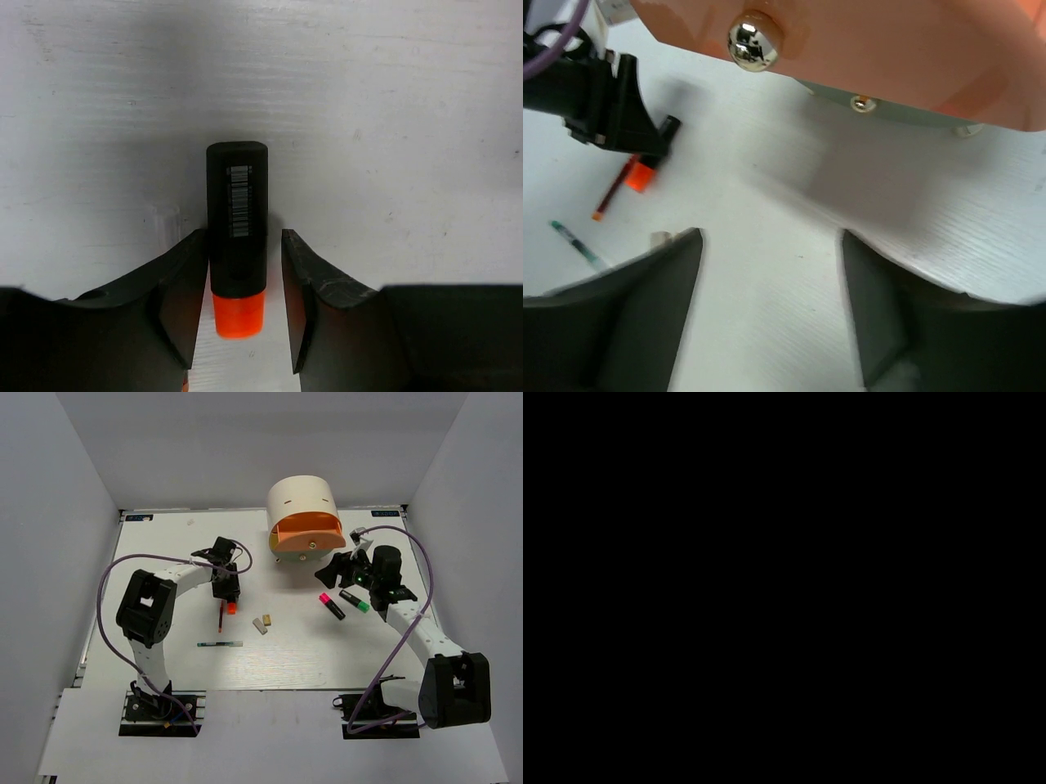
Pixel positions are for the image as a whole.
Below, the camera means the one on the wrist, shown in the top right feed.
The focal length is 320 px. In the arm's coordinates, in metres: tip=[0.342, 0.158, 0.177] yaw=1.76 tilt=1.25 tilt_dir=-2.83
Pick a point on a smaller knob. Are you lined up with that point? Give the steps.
Smaller knob: pixel (861, 103)
Going straight down, the gripper lands at: (839, 275)
Error right in the image ≈ 0.039 m
Error up in the image ≈ 0.128 m
Image right, in the arm's axes = (cos(yaw), sin(yaw)) = (cos(1.76), sin(1.76)) = (-0.188, 0.982)
Image up, in the arm's axes = (-sin(yaw), cos(yaw)) = (-0.982, -0.188)
Move = error right × image right + error up × image up = 0.039 × (-0.188, 0.982) + 0.128 × (-0.982, -0.188) = (-0.133, 0.014) m
Goal = tip + move = (0.342, 0.158) + (-0.133, 0.014) = (0.209, 0.172) m
Length of the move = √((-0.133)² + 0.014²) = 0.134 m
Lined up (within 0.02 m)? 0.134 ≥ 0.02, so no
